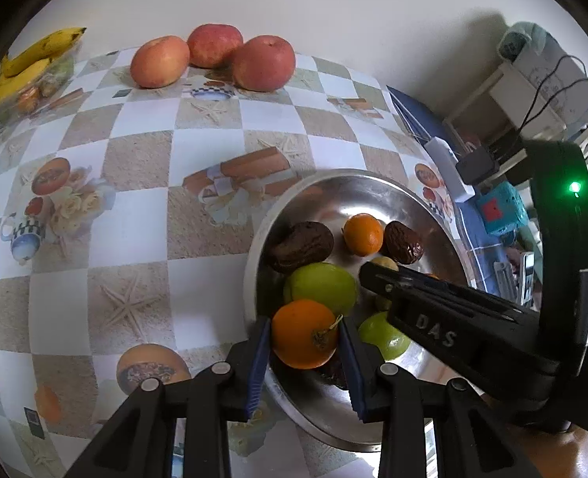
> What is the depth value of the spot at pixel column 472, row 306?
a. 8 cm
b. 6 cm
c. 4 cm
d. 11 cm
a.
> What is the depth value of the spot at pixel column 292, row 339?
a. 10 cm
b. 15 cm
a.
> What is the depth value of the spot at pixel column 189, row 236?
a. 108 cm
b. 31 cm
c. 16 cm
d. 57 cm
c.
